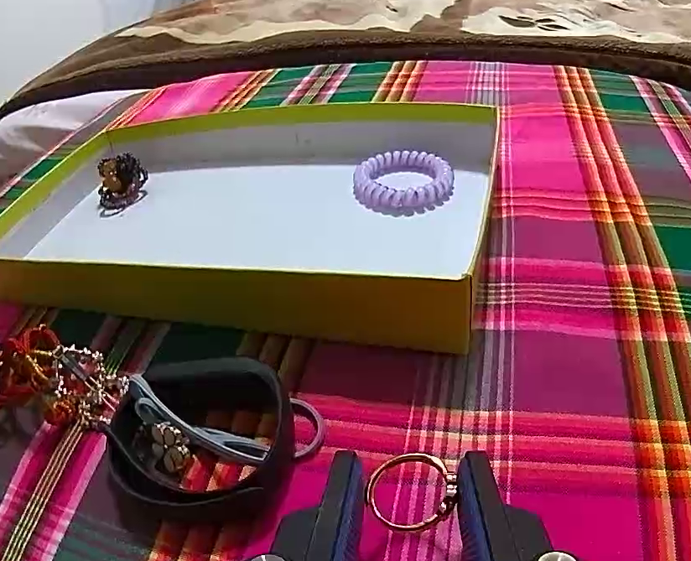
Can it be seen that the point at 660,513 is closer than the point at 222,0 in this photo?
Yes

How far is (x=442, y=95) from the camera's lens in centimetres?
37.5

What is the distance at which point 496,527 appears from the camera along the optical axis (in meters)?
0.08

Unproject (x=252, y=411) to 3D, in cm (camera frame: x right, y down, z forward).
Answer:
(-3.2, 4.3, 16.7)

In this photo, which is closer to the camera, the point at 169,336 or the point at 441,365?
the point at 441,365

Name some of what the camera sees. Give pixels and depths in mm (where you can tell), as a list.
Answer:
- black band (209, 490)
- thin gold ring (383, 510)
- brown blanket (494, 20): 841 mm

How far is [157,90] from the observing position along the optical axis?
1.703 feet

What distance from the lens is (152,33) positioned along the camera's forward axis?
892 mm

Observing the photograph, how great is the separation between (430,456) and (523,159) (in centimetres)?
19.9

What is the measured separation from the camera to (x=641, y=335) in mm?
169

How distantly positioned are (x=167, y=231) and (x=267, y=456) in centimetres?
17.0

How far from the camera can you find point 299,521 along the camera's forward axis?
0.09 m

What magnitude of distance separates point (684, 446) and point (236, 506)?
13.9 cm

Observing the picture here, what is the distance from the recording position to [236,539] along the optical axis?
0.439ft

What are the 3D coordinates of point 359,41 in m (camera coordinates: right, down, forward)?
(0.010, -0.291, 0.582)

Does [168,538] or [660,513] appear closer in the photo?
[660,513]

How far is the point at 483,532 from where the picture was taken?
8.3 centimetres

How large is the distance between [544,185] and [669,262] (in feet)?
0.27
